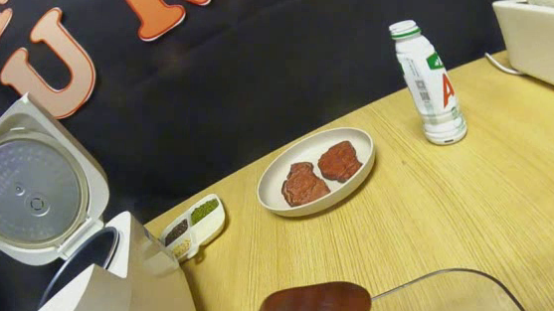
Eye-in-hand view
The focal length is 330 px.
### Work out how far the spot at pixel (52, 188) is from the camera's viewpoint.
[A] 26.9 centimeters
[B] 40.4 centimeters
B

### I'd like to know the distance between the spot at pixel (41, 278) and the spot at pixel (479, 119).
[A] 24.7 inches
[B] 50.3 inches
B

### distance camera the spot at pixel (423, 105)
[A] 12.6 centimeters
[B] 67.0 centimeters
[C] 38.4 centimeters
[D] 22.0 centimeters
C

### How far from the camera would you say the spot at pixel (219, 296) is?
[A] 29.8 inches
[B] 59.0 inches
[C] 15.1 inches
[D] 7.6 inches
C

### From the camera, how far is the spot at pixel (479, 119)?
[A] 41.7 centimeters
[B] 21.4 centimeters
A

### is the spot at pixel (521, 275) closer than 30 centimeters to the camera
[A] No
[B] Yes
B

